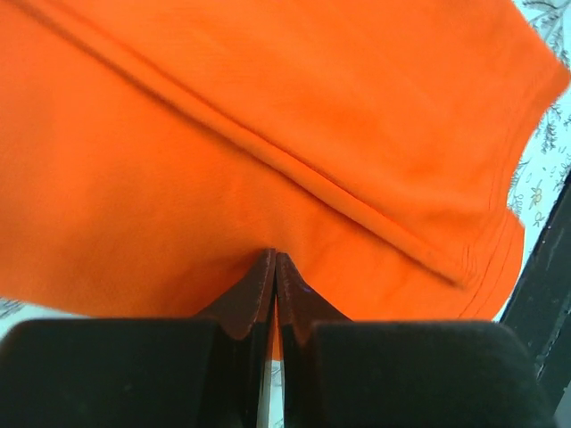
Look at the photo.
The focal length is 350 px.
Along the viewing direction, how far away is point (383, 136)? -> approximately 15.6 centimetres
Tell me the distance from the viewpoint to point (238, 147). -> approximately 13.4 centimetres
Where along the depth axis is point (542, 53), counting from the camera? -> approximately 18.8 centimetres
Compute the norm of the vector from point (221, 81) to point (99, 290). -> approximately 8.6 centimetres
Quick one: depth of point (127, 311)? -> approximately 12.8 centimetres
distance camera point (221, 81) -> approximately 12.4 centimetres
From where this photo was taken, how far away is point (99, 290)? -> approximately 12.2 centimetres
